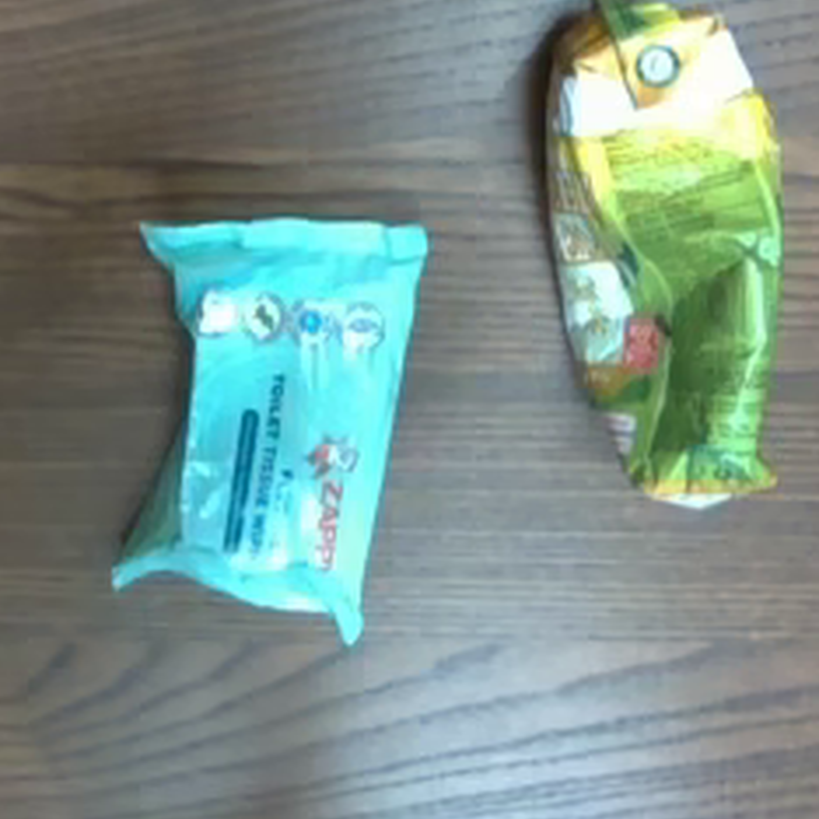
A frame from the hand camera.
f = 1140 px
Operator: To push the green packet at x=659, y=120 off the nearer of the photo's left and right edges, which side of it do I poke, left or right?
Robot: left
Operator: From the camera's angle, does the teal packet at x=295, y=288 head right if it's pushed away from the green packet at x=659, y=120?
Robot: no
